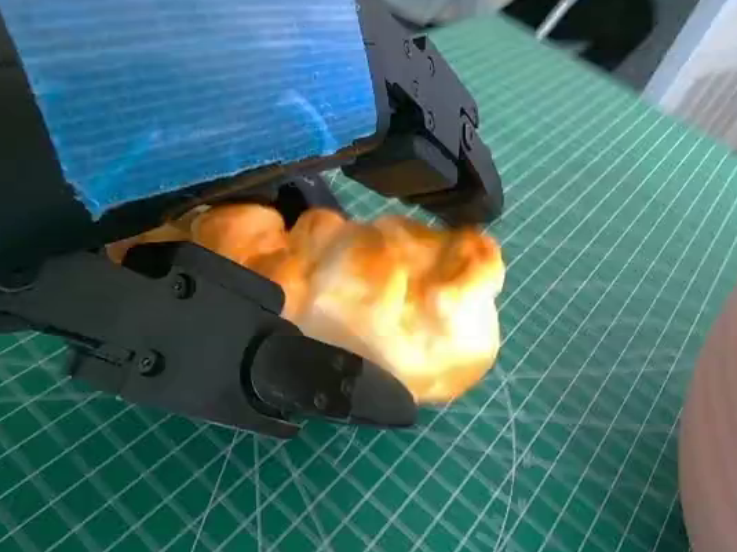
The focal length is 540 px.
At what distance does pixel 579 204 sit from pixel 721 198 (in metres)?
0.10

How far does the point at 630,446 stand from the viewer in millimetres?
180

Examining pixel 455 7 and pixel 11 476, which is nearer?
pixel 11 476

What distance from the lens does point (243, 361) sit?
0.09 m

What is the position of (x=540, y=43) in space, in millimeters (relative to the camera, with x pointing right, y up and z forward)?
(126, 171, 396)

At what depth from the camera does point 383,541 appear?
0.14 meters

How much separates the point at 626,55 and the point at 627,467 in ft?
3.13

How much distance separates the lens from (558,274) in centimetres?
23.3

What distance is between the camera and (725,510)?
0.372ft

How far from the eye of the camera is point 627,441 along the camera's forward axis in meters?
0.18

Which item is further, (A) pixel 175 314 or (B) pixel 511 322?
(B) pixel 511 322

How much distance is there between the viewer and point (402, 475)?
0.519ft

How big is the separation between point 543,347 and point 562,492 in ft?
0.18

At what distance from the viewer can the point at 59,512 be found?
0.441 ft

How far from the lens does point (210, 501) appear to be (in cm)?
14.3

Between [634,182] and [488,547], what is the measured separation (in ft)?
0.75

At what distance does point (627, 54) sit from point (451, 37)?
0.72 meters

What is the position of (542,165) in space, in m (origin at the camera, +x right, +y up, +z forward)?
(0.093, 0.059, 0.287)

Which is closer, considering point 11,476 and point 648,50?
point 11,476

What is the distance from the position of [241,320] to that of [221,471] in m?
0.08

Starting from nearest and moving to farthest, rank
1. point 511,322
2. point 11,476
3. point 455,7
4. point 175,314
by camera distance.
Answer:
point 175,314
point 11,476
point 511,322
point 455,7

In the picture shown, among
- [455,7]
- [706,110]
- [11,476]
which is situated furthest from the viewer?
[706,110]

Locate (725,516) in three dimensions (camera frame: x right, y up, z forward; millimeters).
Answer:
(79, -53, 113)
